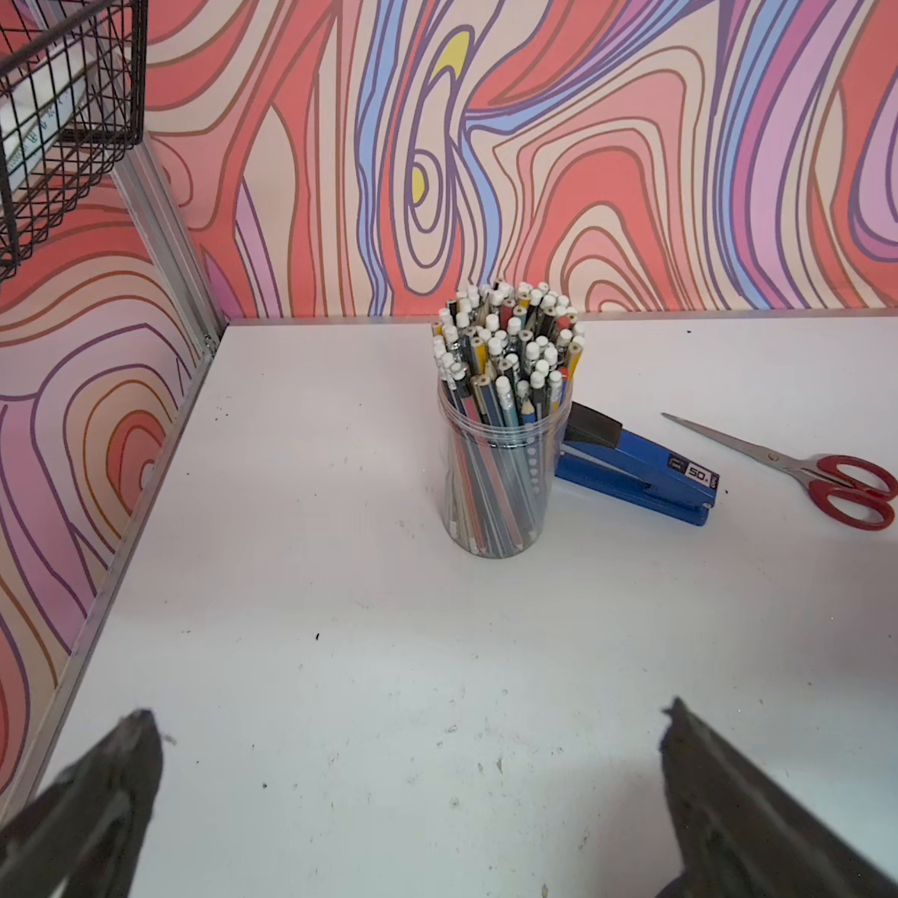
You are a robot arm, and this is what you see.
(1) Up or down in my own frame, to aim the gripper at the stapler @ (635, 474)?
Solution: down
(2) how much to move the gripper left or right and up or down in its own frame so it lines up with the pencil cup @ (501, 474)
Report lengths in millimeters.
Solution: 63 mm to the right, 75 mm down
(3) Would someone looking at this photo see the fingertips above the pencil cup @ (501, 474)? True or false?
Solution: false
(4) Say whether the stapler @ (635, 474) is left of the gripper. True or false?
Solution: false
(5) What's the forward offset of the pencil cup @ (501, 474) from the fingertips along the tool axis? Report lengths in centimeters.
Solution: 22.6 cm
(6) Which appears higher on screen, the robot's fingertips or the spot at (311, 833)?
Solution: the robot's fingertips
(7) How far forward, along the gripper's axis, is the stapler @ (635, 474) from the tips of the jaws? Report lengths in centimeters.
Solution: 29.2 cm
